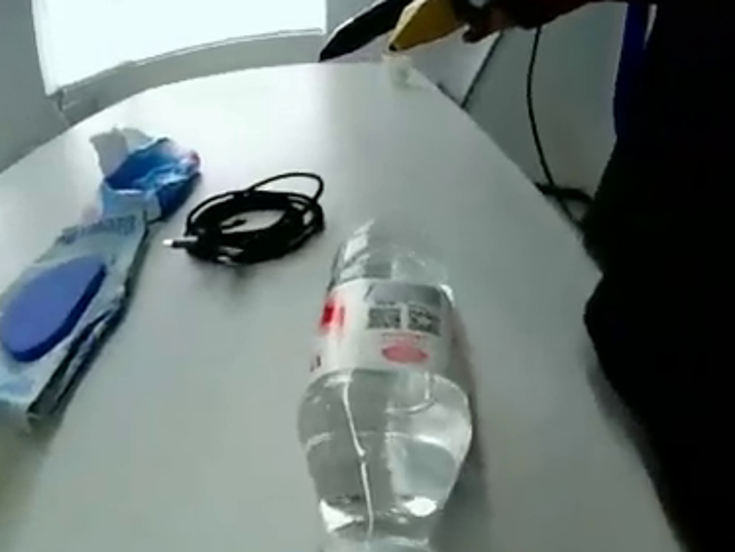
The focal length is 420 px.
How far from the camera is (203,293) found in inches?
10.40

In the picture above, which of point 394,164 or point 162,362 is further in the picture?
point 394,164

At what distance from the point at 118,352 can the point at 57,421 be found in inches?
2.32

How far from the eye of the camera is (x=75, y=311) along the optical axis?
0.237 meters

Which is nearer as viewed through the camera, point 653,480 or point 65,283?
point 653,480

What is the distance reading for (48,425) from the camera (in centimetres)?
18.1

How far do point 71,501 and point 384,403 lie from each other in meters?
0.167

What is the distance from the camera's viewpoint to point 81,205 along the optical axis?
0.460 metres

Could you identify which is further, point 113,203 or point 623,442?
point 113,203

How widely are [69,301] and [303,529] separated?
0.239 m

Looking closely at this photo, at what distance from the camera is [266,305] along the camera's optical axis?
0.816 ft

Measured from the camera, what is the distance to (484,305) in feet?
0.783

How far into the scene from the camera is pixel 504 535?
0.129 meters

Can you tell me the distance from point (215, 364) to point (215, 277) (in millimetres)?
83

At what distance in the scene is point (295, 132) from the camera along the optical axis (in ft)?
1.817

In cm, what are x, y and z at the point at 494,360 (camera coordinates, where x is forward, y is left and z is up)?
(20.3, -6.5, -4.2)

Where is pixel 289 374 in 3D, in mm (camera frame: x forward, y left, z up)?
(203, 39, -48)

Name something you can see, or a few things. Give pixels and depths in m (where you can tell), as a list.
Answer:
- white table [238,484]: 0.154 m
- clear plastic water bottle [386,405]
